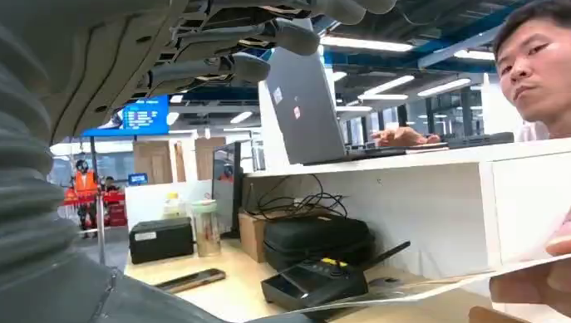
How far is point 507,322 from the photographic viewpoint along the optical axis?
0.208 m

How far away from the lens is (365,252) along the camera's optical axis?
785mm

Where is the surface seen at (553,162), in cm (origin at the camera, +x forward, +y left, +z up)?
(37.1, -29.3, -0.1)

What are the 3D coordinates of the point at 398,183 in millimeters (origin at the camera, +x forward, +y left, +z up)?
(746, -240, -46)

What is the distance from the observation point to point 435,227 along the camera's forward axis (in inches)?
26.26

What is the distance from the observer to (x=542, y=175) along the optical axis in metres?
0.364

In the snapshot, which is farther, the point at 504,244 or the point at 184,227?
the point at 184,227

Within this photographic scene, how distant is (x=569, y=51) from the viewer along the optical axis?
1.814 feet

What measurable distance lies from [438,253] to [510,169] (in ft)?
1.193

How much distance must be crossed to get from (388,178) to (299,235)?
0.755ft

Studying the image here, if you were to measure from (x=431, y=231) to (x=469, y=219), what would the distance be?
0.088m

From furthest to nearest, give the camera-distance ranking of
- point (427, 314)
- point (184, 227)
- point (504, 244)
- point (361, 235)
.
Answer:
point (184, 227), point (361, 235), point (427, 314), point (504, 244)

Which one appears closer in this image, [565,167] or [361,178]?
[565,167]

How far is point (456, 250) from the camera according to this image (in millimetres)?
625

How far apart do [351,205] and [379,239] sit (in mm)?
117

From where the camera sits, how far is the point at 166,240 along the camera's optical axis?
1.157m

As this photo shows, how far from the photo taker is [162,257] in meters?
1.140
